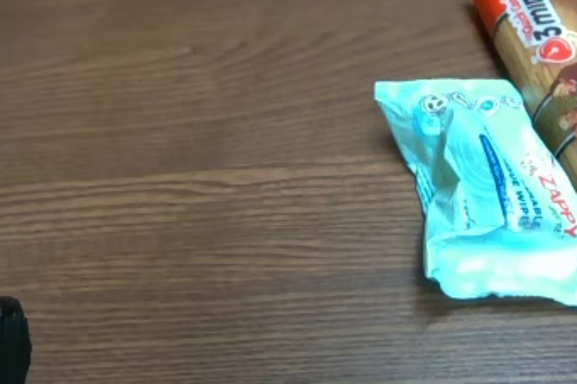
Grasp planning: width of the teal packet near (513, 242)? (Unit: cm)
6.5
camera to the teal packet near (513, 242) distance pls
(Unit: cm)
23.5
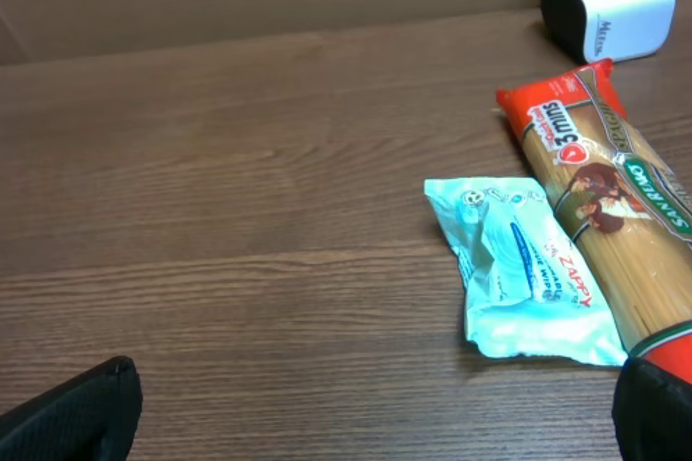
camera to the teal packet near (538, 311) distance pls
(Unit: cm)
23.5
